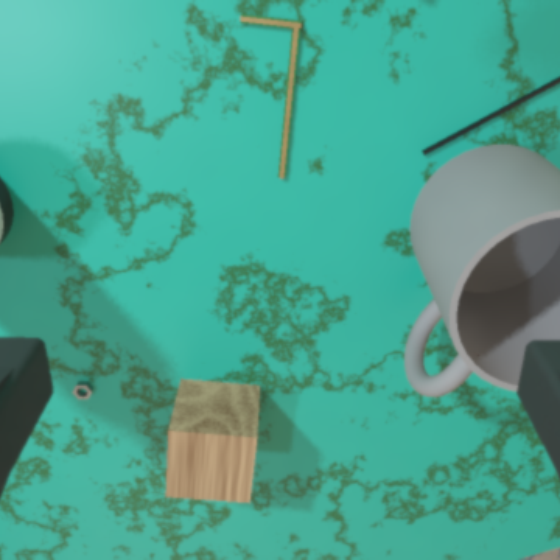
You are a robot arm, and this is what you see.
| fingertip move to the nut at pixel x=83, y=394 | 4.9 inches left, then 7.1 inches down, then 9.4 inches forward |
| in-plane offset from the gripper's centerline to the block at pixel x=212, y=441 | 1.7 inches left, then 7.0 inches down |
| the mug at pixel x=523, y=269 or the hex key at pixel x=290, y=80 nearest fingertips | the hex key |
| left/right shift for the driver bit at pixel x=495, y=114 | 4.0 inches right |
| pixel x=464, y=492 lateral offset relative to the gripper | 4.5 inches right |
| EE-frame vertical error pixel x=464, y=492 | 10.5 inches down |
